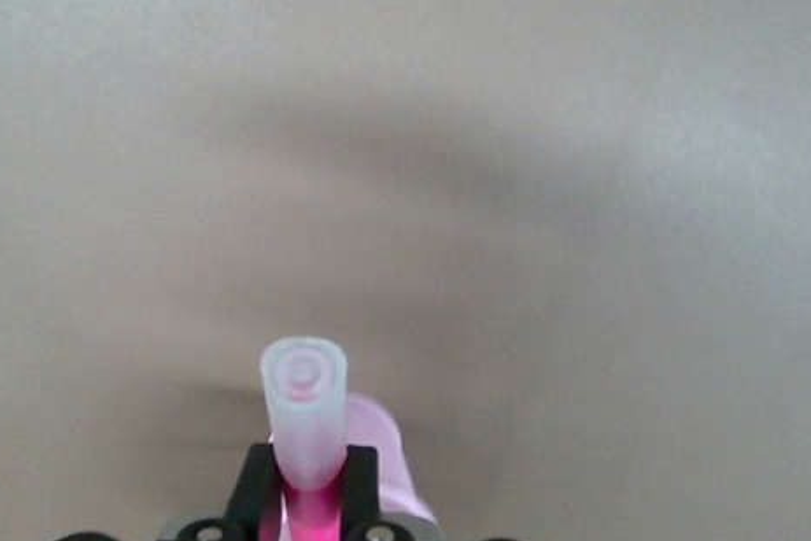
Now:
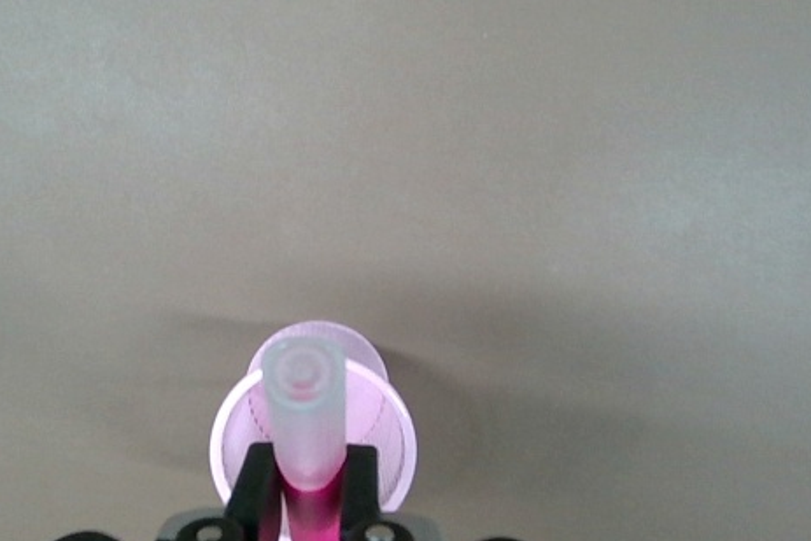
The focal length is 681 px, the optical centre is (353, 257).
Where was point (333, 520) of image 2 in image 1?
moved
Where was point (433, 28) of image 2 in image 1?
[464, 117]
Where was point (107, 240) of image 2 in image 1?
[131, 315]
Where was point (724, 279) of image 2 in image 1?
[705, 352]
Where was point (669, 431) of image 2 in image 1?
[640, 477]
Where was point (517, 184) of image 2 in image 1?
[530, 267]
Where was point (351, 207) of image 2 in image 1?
[371, 287]
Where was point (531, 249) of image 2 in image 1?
[537, 326]
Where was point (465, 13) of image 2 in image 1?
[496, 102]
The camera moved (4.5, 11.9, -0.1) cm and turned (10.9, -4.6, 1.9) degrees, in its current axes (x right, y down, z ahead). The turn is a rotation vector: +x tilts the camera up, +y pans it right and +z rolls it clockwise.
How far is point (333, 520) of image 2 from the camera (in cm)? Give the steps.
Match in image 1: it moved, so can't triangulate
Depth by eye ≈ 15.3 cm
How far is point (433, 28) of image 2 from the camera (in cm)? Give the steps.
Match in image 1: (464, 117)
Lens distortion: small
Without the rotation = (464, 117) rotated by (-10.9, 4.6, -1.9) degrees = (516, 243)
Parallax in y = 243 − 28 = 215 px
Pixels from centre = 243 − 257 = -14 px
Depth = (focal length × move down − pixels from centre × move ahead) ÷ parallax = (681 × 11.9 − (-14) × (-0.1)) ÷ 215 = (8103.9 − 1.4) ÷ 215 = 8102.5 ÷ 215 = 37.7 cm
